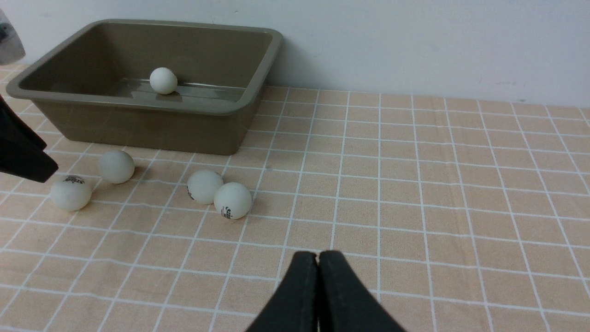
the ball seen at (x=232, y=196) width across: 4 centimeters
